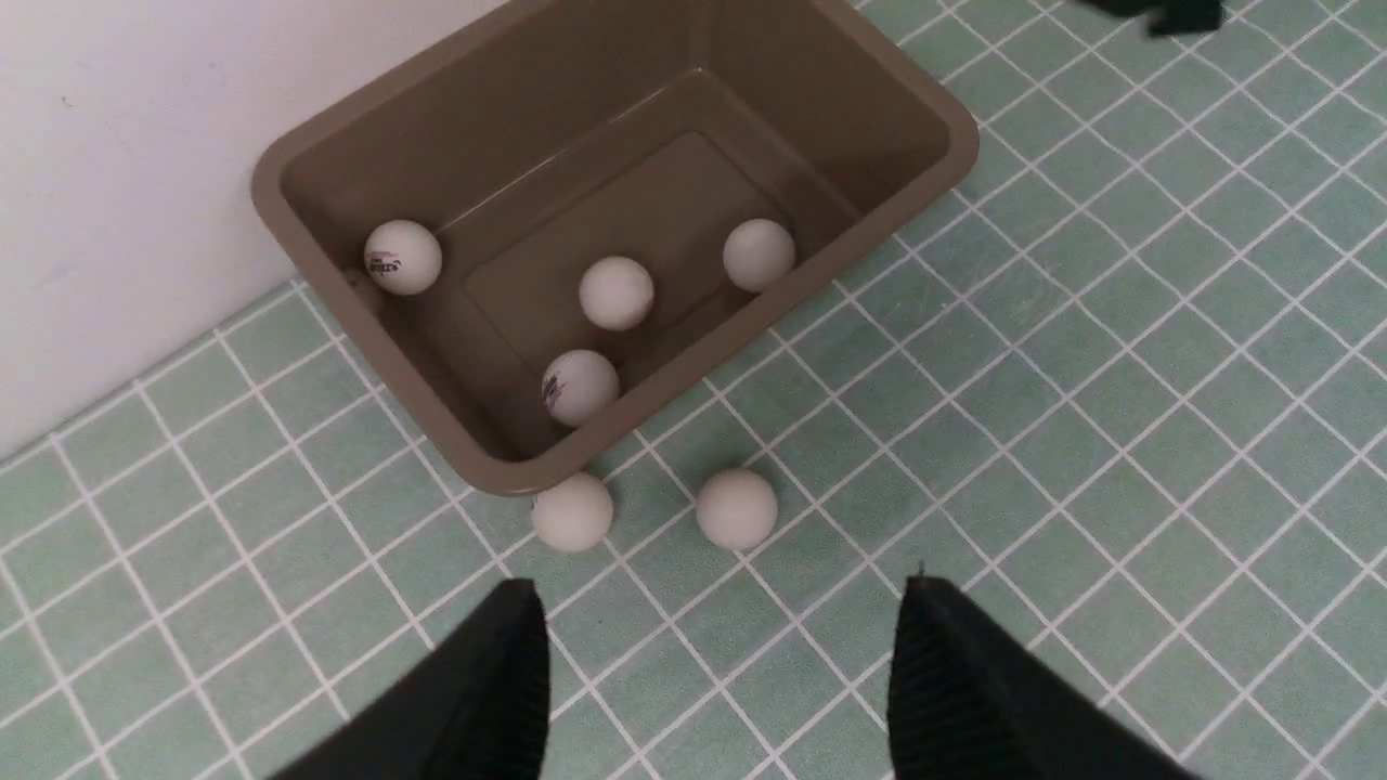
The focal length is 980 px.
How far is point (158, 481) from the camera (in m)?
0.51
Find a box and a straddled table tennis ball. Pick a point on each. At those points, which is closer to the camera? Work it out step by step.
Box: at (604, 126), depth ~ 59.9 cm
Straddled table tennis ball: at (759, 250), depth ~ 51.5 cm
Comparison: 51.5 < 59.9
Answer: straddled table tennis ball
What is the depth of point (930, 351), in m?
0.54
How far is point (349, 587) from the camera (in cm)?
48.4
